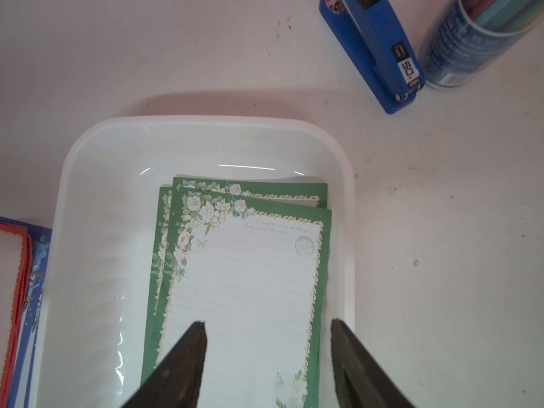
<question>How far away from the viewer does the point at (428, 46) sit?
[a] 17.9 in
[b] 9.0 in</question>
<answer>[b] 9.0 in</answer>
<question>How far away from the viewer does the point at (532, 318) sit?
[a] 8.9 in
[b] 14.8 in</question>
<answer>[a] 8.9 in</answer>
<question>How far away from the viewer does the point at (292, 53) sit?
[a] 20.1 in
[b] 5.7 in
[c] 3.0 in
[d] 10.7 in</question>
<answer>[d] 10.7 in</answer>
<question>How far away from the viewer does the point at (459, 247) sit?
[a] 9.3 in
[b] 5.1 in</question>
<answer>[a] 9.3 in</answer>
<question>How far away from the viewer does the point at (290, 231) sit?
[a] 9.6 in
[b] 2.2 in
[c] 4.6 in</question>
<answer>[a] 9.6 in</answer>
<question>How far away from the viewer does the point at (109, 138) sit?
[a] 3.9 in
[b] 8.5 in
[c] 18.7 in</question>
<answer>[b] 8.5 in</answer>
